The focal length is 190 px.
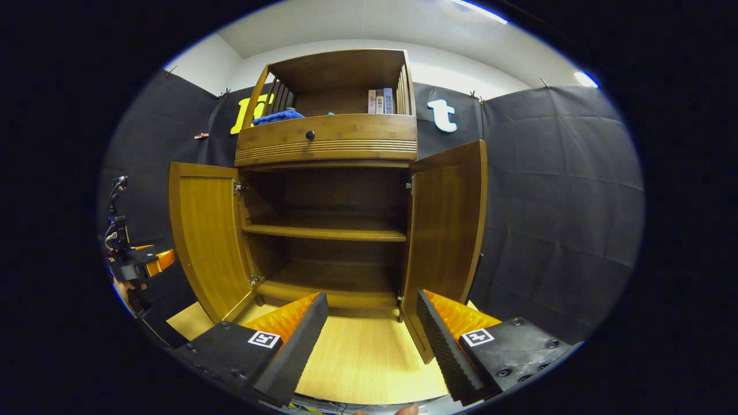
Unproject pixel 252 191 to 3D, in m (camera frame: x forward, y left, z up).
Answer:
(0.570, 0.427, 0.087)

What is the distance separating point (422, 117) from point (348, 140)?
80.6 centimetres

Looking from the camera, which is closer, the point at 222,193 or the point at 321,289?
the point at 222,193

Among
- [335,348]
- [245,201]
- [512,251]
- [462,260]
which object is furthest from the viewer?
[512,251]

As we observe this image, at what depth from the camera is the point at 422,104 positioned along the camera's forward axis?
3.220 feet

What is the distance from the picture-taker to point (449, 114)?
100.3 centimetres

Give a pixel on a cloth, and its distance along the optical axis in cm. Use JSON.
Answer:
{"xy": [277, 117], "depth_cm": 47.7}

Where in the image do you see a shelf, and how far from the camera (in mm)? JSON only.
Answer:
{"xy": [326, 230], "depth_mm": 555}

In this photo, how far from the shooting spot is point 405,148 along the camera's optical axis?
451 millimetres

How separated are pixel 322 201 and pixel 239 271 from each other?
51.7cm

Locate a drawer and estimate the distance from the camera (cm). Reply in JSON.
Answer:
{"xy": [328, 138], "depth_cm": 45.2}

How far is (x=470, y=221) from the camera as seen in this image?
21.9 cm

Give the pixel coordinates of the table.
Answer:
(357, 357)

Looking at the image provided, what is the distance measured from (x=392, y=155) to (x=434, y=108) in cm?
88.0

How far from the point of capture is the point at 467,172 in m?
0.221

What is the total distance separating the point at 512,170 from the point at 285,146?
1.140 metres

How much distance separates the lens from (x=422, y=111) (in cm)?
98.5

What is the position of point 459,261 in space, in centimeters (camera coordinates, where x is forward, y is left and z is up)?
(23.9, -13.1, -8.2)

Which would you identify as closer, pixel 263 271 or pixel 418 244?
pixel 418 244

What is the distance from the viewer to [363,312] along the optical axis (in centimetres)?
61.1

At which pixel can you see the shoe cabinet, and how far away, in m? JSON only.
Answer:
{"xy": [328, 190], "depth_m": 0.849}

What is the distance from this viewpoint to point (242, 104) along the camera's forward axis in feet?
2.641
